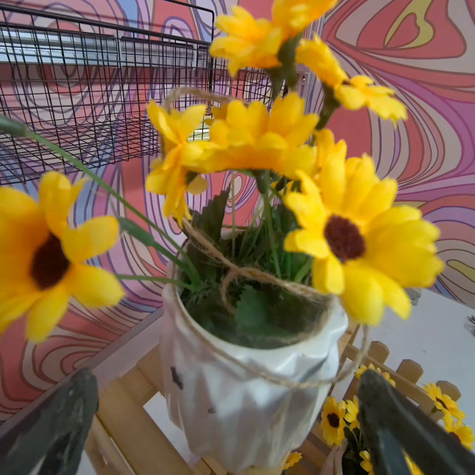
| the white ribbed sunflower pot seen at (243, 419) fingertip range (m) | 0.022 |
